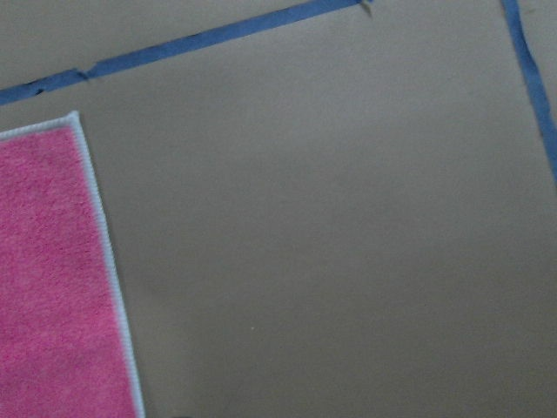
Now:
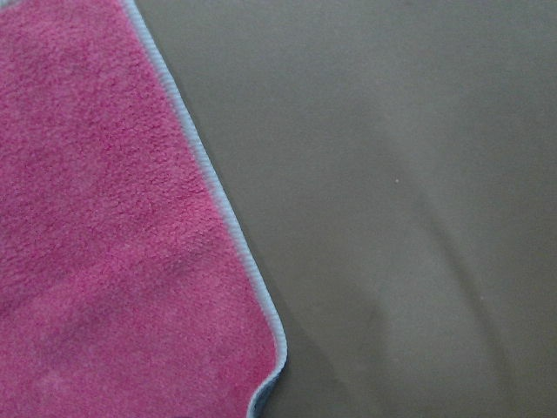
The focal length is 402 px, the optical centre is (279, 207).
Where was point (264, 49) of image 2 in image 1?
[175, 211]
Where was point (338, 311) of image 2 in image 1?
[190, 416]
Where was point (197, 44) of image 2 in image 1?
[128, 198]
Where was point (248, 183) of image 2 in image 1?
[143, 306]
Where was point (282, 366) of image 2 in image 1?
out of view
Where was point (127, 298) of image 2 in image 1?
[36, 373]
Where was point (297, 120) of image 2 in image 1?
[188, 267]
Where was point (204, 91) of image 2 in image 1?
[126, 232]
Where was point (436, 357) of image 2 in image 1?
out of view
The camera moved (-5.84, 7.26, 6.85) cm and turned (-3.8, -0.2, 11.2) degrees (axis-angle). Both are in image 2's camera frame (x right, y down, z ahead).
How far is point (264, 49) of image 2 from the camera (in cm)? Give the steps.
Same point in image 1: (175, 211)
Lens distortion: small
Without the rotation = (175, 211) rotated by (3.8, 0.2, -11.2) degrees = (177, 204)
Parallax in y = 204 - 49 = 155 px
Pixels from centre = 204 - 207 = -3 px
Depth = (focal length · move down - pixels from centre · move ahead) / parallax = (402 · 7.26 - (-3) · 6.85) / 155 = (2918.52 - (-20.55)) / 155 = 2939.07 / 155 = 19.0 cm
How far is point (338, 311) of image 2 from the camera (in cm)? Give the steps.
Same point in image 1: (190, 416)
Lens distortion: small
Without the rotation = (190, 416) rotated by (3.8, 0.2, -11.2) degrees = (233, 396)
Parallax in x = 233 - 338 = -105 px
Pixels from centre = 233 - 279 = -46 px
Depth = (focal length · move right - pixels from centre · move ahead) / parallax = (402 · (-5.84) - (-46) · 6.85) / (-105) = (-2347.68 - (-315.1)) / (-105) = -2032.58 / (-105) = 19.4 cm
